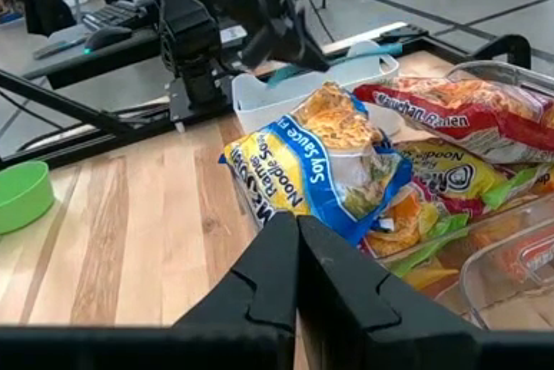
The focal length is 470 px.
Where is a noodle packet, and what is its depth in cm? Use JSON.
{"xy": [516, 125], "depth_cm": 27.9}
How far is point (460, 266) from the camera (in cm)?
30.8
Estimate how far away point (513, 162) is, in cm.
30.0
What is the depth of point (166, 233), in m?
0.51
